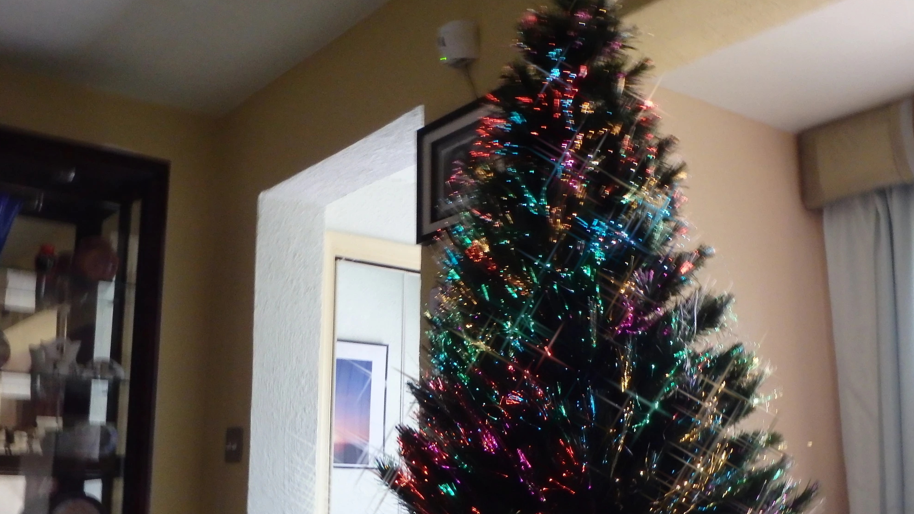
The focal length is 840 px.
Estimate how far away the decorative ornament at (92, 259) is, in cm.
208.4
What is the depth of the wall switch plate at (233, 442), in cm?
235.0
